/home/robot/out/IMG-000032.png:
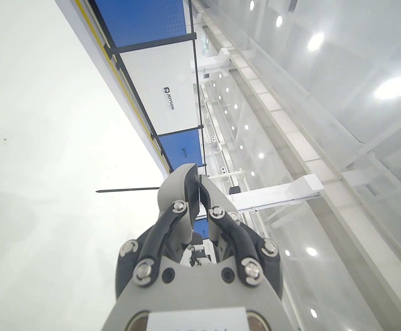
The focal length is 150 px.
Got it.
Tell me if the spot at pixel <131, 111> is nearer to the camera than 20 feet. yes
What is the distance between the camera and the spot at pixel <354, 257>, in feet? 9
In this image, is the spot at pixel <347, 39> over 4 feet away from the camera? yes
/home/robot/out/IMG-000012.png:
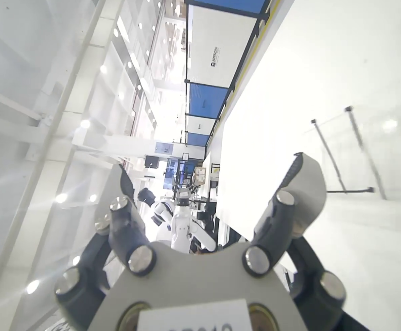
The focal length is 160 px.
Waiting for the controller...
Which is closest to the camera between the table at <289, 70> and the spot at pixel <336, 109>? spot at pixel <336, 109>
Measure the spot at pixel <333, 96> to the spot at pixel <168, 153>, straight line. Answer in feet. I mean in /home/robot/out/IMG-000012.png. 19
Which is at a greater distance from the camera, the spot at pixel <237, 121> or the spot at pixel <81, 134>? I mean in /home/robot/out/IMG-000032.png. spot at pixel <237, 121>
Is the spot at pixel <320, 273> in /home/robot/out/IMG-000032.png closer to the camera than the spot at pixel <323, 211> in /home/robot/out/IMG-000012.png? no
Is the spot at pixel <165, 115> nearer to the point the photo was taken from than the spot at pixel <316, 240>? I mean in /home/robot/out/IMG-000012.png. no
